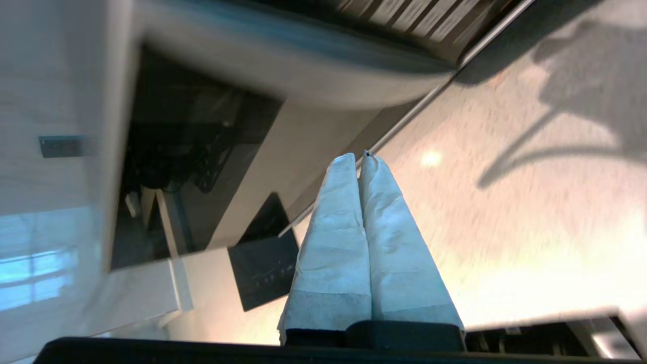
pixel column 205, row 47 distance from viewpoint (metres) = 0.156
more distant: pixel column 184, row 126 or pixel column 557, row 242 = pixel column 557, row 242
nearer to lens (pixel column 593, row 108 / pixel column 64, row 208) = pixel column 593, row 108
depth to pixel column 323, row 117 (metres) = 0.281
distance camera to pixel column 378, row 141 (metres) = 0.378
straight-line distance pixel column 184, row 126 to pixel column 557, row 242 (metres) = 0.310
